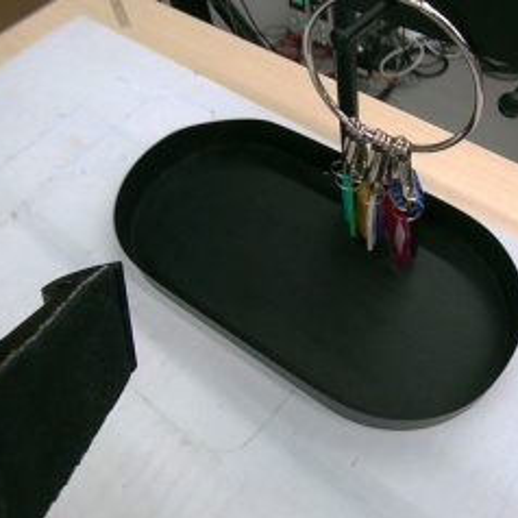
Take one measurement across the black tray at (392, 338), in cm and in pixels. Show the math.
True size ≈ 29.7 cm
Opposite edges: (153, 148), (497, 377)
Apparent size = √((497 − 153)² + (377 − 148)²) = 413 px
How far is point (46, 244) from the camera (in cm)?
36.8
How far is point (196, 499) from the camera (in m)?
0.267
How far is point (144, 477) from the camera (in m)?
0.276
